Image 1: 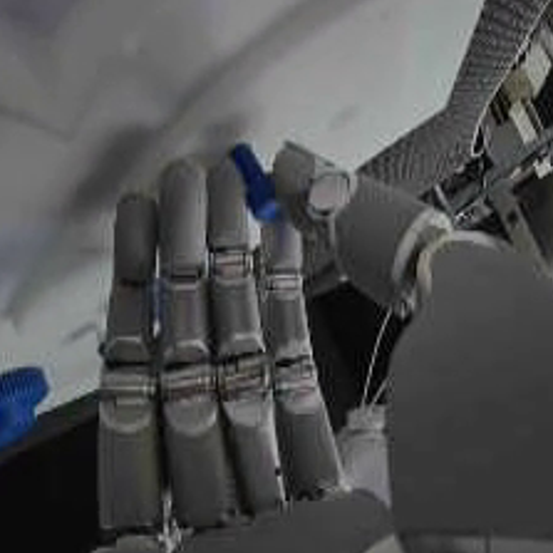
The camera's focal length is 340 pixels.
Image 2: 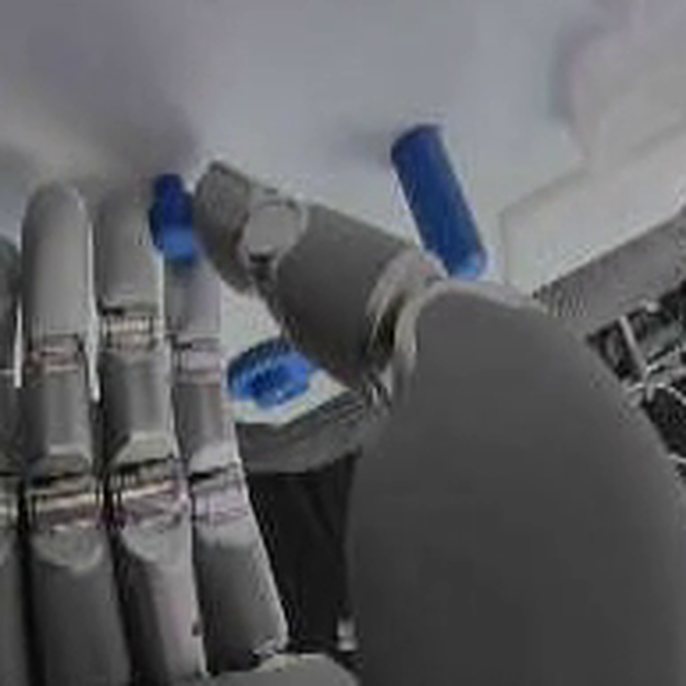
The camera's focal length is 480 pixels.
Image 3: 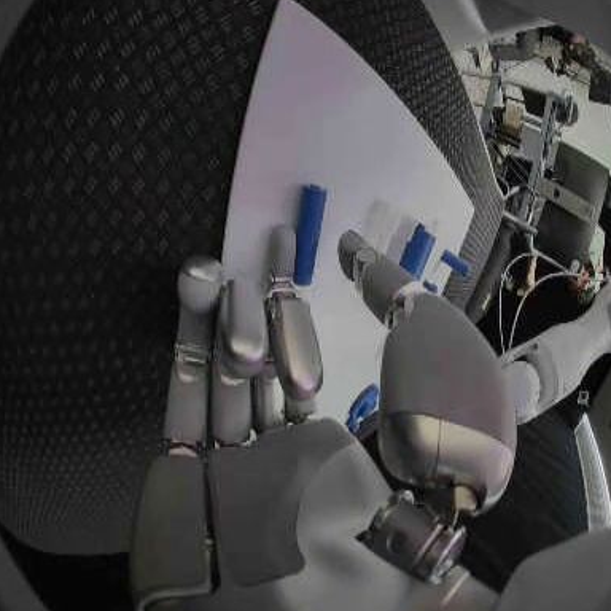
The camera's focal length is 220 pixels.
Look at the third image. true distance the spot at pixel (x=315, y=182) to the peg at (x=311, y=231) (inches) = 1
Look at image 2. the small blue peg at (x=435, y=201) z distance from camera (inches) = 5
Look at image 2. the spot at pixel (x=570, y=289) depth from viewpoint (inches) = 16
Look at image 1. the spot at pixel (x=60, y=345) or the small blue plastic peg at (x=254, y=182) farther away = spot at pixel (x=60, y=345)
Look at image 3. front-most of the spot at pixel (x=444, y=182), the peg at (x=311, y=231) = peg at (x=311, y=231)
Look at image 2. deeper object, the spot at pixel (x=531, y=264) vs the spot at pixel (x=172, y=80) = spot at pixel (x=531, y=264)
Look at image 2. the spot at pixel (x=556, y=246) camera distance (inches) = 11
